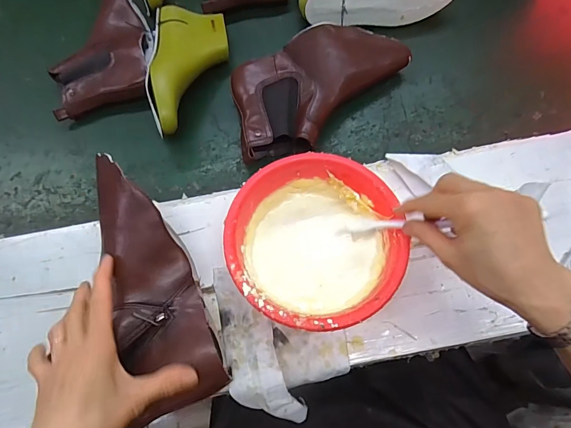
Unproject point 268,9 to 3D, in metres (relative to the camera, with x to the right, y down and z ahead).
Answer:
(-0.033, -0.385, 0.670)

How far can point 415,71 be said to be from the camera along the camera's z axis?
0.591 meters

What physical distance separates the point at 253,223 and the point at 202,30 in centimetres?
38.0

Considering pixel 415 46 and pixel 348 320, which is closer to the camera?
pixel 348 320

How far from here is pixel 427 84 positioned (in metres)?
0.581

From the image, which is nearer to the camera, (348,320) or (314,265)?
(348,320)

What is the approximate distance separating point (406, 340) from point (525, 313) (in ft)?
0.534

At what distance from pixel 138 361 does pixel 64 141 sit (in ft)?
1.343

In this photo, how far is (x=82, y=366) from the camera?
30.2 centimetres

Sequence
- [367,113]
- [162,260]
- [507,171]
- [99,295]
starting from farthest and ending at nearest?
[367,113] > [507,171] > [162,260] > [99,295]

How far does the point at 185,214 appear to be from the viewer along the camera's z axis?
0.467 meters

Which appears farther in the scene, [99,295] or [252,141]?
[252,141]

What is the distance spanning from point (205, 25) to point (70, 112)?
266 millimetres

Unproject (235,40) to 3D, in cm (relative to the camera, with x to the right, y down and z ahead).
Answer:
(-9.1, -31.9, 65.5)

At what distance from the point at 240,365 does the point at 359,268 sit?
0.171 m

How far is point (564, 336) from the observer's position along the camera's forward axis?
259 mm

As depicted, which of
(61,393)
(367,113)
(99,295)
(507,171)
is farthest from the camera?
(367,113)

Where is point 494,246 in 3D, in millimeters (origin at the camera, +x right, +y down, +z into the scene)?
(159, 25, 271)

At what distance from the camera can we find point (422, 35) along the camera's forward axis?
2.060 feet

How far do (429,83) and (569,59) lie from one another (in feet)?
0.789

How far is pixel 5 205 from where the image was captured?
1.755ft

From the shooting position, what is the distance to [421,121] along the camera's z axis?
553 millimetres

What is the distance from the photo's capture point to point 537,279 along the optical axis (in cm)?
26.6
